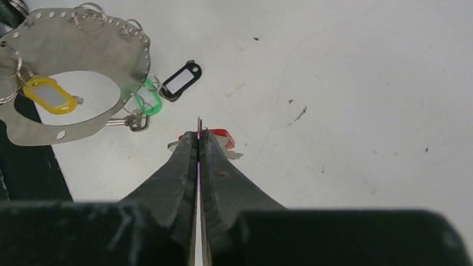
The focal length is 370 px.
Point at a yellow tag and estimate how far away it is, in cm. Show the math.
Position in the image: (44, 91)
Opposite edges: (42, 107), (58, 84)
Apparent size = √((58 − 42)² + (107 − 84)²) = 28 px
Actual size ≈ 1.9 cm
Distance from the camera = focal length × actual size / apparent size = 370 × 1.9 / 28 = 25.1 cm
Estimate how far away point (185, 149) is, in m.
0.12
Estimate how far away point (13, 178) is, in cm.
39.1
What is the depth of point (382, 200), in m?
0.30
